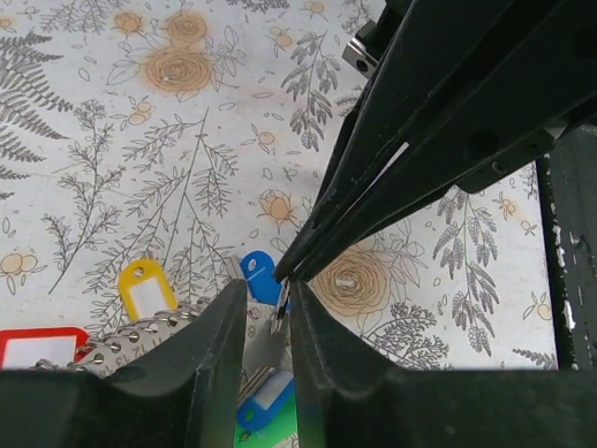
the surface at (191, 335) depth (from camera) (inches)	3.7
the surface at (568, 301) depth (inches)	9.4
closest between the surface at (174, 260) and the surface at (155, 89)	surface at (174, 260)
